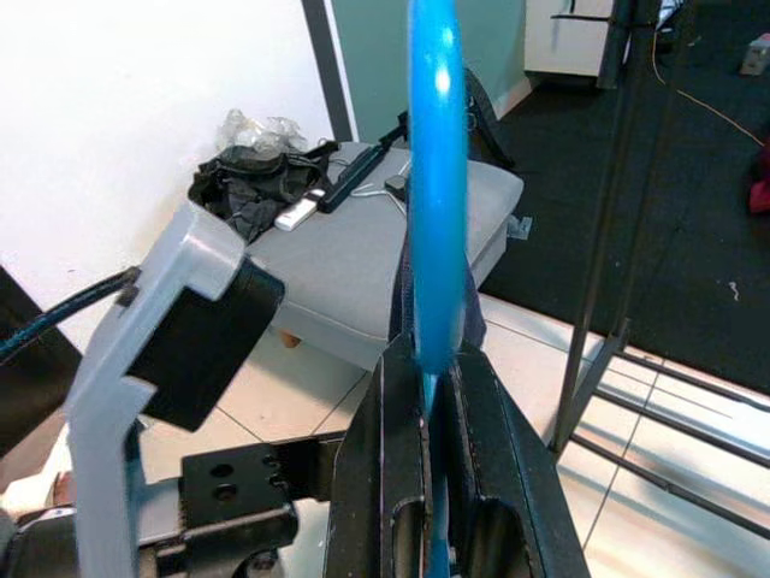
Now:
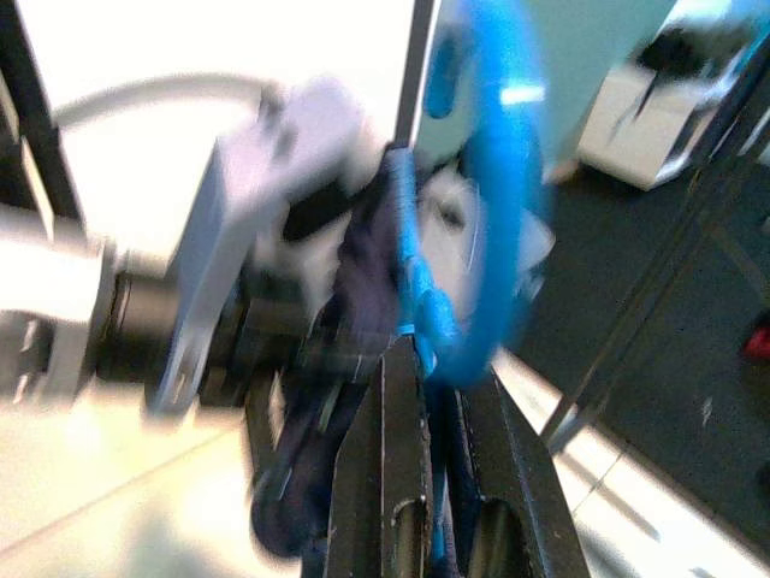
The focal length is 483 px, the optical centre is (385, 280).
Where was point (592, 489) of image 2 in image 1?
[641, 415]
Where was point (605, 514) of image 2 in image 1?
[662, 436]
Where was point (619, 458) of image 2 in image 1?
[658, 374]
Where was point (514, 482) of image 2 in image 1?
on the gripper
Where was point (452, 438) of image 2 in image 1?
on the gripper
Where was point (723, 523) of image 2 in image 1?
out of view
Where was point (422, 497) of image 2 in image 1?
on the gripper
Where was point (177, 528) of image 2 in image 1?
out of view
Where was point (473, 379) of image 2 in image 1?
on the gripper
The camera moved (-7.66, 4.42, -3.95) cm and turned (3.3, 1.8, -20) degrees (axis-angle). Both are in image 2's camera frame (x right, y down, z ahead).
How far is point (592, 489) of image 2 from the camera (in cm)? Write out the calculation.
Same point in image 1: (641, 415)
Lens distortion: small
Corrected for the turn = (641, 415) rotated by (-3.3, -1.8, 20) degrees = (561, 521)
Parallax in y = 521 - 489 = 32 px
Pixels from centre = 521 - 280 = 241 px
Depth = (focal length · move down - pixels from centre · move ahead) / parallax = (483 · 4.42 - 241 · (-3.95)) / 32 = (2134.86 - (-951.95)) / 32 = 3086.81 / 32 = 96.5 cm
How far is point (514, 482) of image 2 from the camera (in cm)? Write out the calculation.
Same point in image 1: it moves with the camera, so can't triangulate
Depth by eye ≈ 6.5 cm
